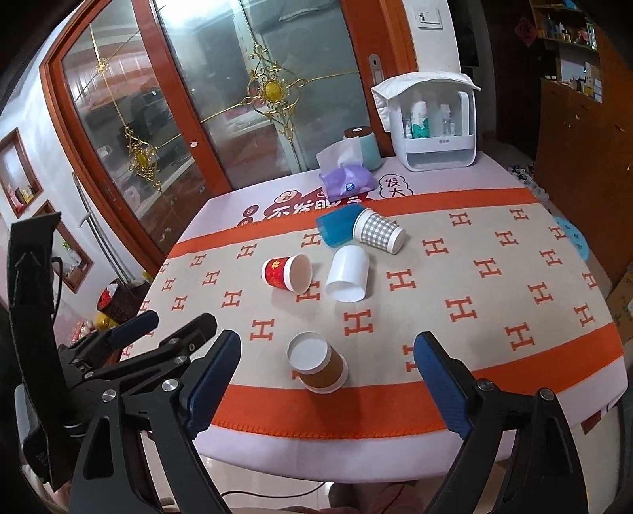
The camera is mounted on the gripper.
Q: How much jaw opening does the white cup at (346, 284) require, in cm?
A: 6.5cm
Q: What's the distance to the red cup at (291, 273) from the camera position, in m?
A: 0.428m
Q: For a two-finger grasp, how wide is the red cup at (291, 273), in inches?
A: 2.3in
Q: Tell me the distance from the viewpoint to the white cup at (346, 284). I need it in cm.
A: 39.5cm
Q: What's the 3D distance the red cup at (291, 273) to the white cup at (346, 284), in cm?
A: 10.1cm
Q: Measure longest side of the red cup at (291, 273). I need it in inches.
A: 3.9in
